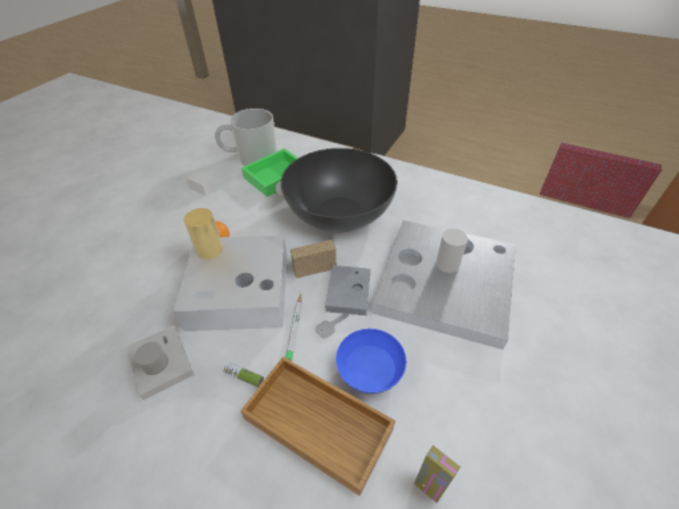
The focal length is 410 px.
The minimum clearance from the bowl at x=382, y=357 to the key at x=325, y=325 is 36 millimeters.
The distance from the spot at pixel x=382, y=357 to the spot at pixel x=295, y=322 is 127 millimeters.
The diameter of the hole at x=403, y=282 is 35 millimeters.
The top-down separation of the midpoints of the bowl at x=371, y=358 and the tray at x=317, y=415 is 92 millimeters.
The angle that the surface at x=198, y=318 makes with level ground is 90 degrees.
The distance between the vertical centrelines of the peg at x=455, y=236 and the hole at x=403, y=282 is 79 millimeters.
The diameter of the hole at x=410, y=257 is 36 millimeters.
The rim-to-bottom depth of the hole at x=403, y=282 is 6 millimeters.
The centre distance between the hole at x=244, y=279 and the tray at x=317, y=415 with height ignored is 208 millimeters.
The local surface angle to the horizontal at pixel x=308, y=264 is 90 degrees.
